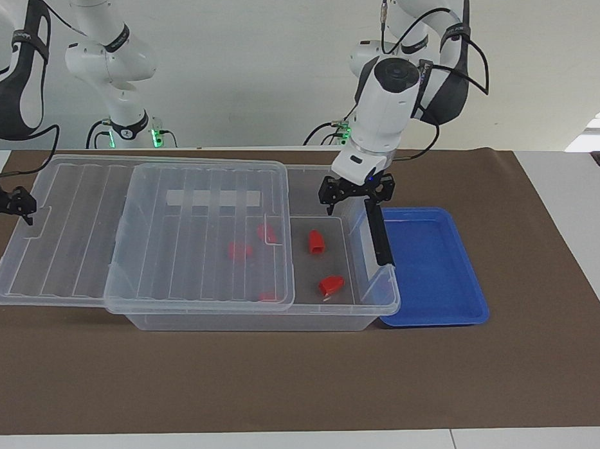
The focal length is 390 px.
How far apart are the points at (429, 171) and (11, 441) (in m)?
1.247
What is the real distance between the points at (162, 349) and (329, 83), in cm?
139.6
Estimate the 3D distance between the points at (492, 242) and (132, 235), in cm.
92.9
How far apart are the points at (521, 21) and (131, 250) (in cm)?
177.0
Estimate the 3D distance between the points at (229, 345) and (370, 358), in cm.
31.6
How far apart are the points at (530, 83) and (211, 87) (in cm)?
147.0
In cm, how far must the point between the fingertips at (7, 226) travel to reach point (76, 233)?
15.1
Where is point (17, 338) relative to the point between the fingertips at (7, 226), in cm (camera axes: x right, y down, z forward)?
-0.6, 25.2, 4.5
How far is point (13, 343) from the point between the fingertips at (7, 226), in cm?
26.4
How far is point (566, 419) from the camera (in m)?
0.813
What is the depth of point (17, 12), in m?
0.659
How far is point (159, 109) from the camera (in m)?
1.857
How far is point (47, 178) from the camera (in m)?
0.914
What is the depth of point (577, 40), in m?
1.668
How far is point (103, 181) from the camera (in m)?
0.917
